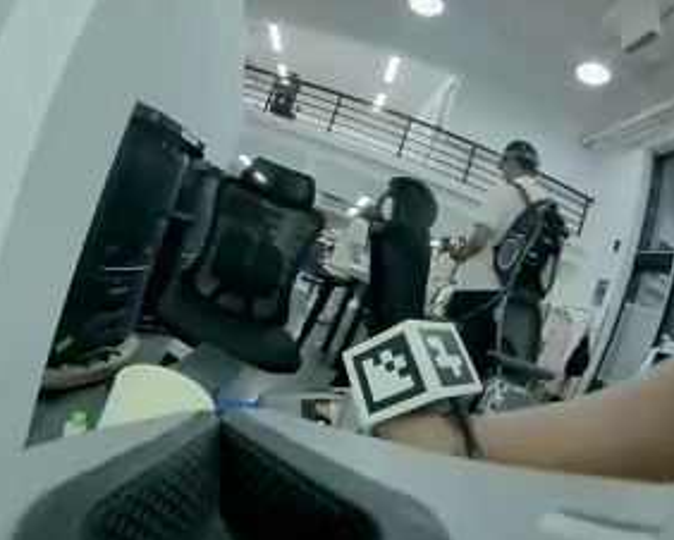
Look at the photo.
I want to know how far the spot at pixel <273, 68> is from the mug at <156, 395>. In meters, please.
about 7.726 meters

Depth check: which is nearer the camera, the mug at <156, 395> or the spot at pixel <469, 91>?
the mug at <156, 395>

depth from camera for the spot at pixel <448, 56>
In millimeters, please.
about 6700 millimeters

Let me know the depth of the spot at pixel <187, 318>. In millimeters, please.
about 1033 millimeters

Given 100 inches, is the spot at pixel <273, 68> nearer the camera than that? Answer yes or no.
no

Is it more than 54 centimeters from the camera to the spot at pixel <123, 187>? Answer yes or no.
yes

